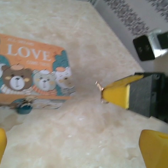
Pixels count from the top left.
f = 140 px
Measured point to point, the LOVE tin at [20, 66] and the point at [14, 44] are 5.2 centimetres apart.
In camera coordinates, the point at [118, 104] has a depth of 19.7 centimetres.
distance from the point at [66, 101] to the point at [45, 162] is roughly 14.3 centimetres
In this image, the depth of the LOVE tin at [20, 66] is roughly 24.2 centimetres.
